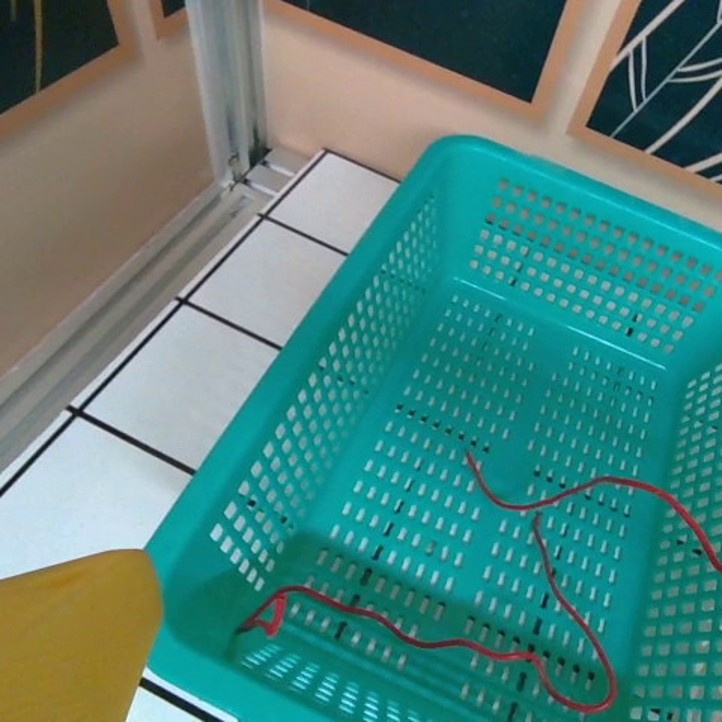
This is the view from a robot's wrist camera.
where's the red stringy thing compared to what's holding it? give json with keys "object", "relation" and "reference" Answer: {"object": "red cord", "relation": "in", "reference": "teal plastic basket"}
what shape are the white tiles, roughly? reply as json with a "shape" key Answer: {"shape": "rectangular"}
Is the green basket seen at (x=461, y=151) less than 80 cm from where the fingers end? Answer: yes
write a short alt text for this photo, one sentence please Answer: a teal plastic basket with red cord in it sits on a white tiled surface.
